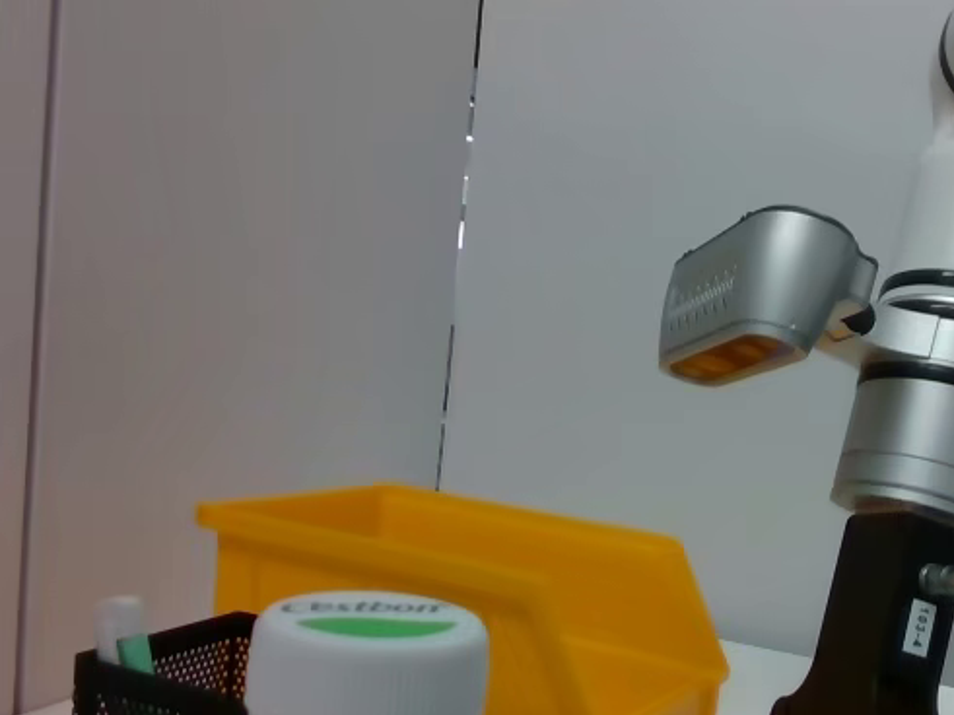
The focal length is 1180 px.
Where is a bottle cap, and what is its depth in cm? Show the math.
Position in the image: (364, 679)
Endpoints: (246, 682), (482, 704)
Span in pixels = sqrt((482 - 246)^2 + (704 - 682)^2) = 237 px
Actual span: about 3.1 cm
Distance = focal length * actual span / span in pixels = 1180 * 3.1 / 237 = 15.4 cm
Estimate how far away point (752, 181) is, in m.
0.858
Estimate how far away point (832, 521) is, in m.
0.865
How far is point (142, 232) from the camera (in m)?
0.619
